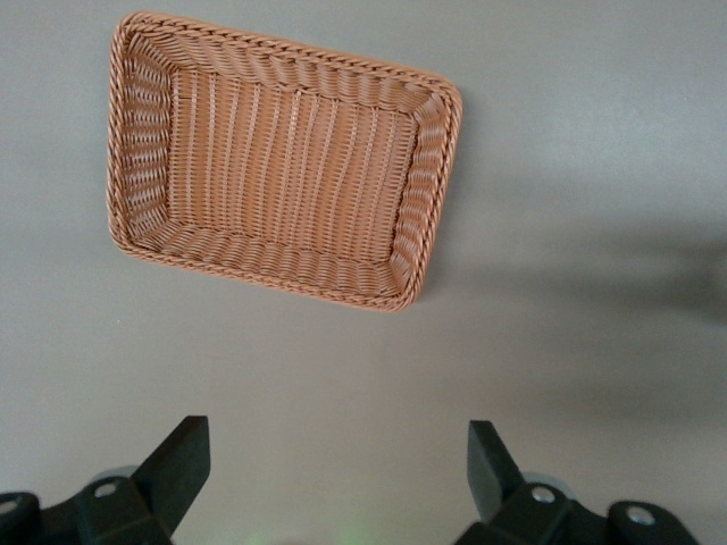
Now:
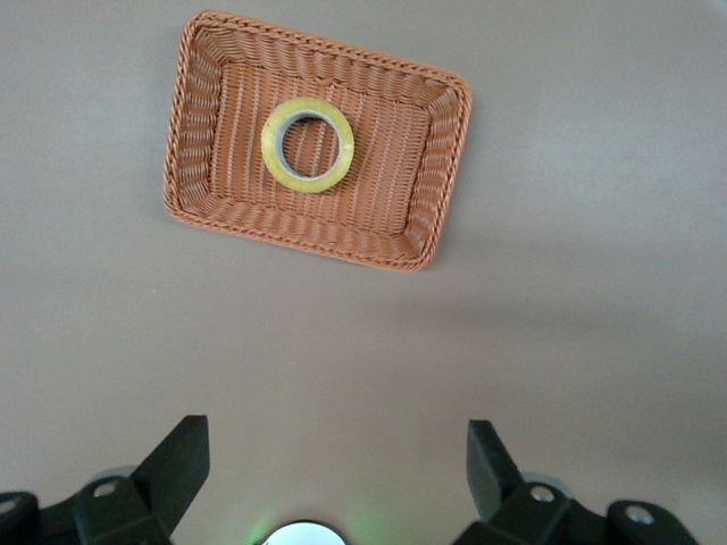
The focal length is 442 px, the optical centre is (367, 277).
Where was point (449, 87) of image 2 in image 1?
[434, 93]
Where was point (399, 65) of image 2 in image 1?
[370, 68]
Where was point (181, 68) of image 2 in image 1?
[114, 83]
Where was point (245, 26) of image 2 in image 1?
[185, 29]
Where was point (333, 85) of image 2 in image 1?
[299, 92]
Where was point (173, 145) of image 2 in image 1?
[114, 172]
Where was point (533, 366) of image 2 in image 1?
[542, 407]
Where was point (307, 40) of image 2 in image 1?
[258, 42]
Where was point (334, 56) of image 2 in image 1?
[292, 59]
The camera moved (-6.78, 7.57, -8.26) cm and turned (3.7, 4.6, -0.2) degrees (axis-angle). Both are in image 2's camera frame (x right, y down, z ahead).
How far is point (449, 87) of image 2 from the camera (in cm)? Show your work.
Match in image 1: (434, 93)
Lens distortion: small
Corrected for the turn = (434, 93) rotated by (-3.7, -4.6, 0.2) degrees = (397, 127)
Parallax in x = 397 - 449 = -52 px
Pixels from centre = 397 - 367 = 30 px
Depth = (focal length * move right - pixels from centre * move ahead) / parallax = (442 * (-6.78) - 30 * (-8.26)) / (-52) = (-2996.76 - (-247.8)) / (-52) = -2748.96 / (-52) = 52.9 cm
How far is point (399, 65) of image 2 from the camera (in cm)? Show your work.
Match in image 1: (370, 68)
Lens distortion: small
Corrected for the turn = (370, 68) rotated by (-3.7, -4.6, 0.2) degrees = (336, 101)
Parallax in x = 336 - 399 = -63 px
Pixels from centre = 336 - 367 = -31 px
Depth = (focal length * move right - pixels from centre * move ahead) / parallax = (442 * (-6.78) - (-31) * (-8.26)) / (-63) = (-2996.76 - 256.06) / (-63) = -3252.82 / (-63) = 51.6 cm
